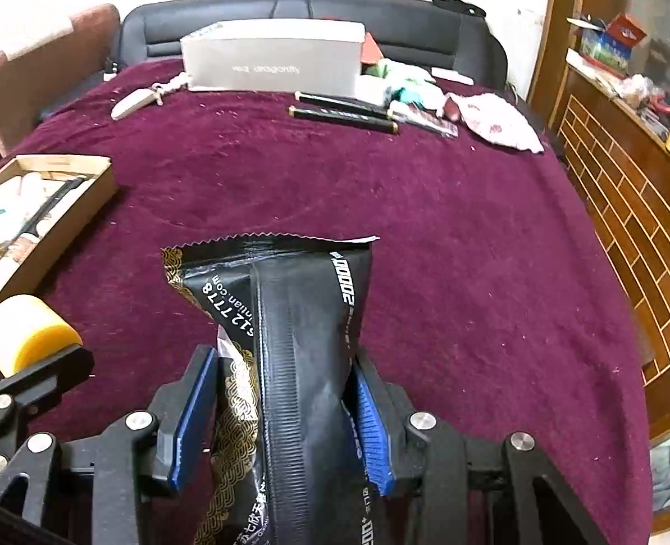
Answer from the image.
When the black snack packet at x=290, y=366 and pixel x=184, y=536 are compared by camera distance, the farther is pixel x=184, y=536.
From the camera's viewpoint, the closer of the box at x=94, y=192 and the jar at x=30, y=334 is the jar.
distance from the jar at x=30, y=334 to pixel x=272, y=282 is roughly 99 mm
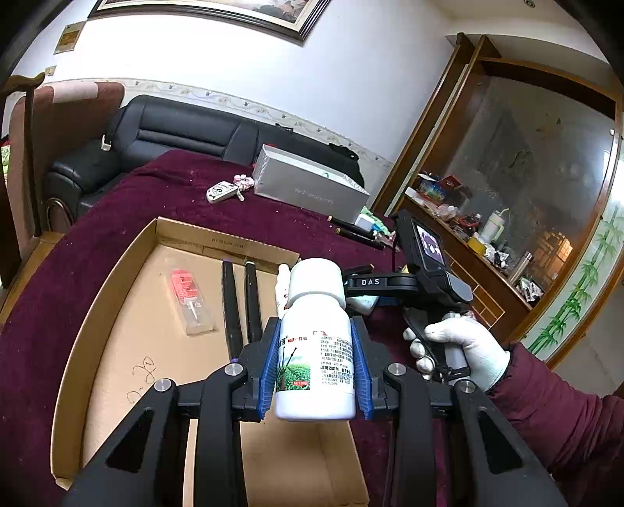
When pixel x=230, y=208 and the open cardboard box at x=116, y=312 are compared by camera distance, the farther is pixel x=230, y=208.
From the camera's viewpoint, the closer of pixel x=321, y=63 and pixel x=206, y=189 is pixel x=206, y=189.
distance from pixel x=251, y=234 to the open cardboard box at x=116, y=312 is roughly 253 mm
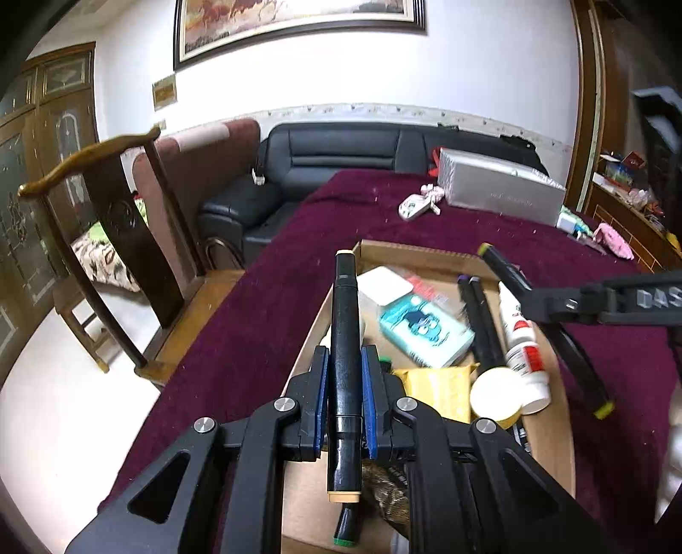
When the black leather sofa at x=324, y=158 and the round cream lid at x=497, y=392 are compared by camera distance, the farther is the black leather sofa.
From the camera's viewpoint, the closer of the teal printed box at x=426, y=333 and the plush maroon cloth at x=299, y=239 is the teal printed box.
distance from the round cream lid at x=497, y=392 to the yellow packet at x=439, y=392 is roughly 39 mm
